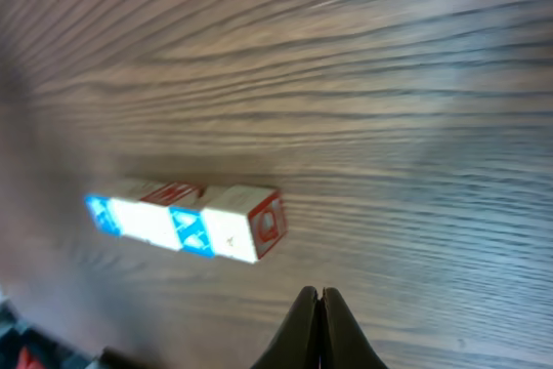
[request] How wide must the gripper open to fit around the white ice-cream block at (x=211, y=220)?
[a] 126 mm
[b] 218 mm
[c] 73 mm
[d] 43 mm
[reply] d
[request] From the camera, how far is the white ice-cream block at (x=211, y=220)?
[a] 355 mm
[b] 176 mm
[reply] b
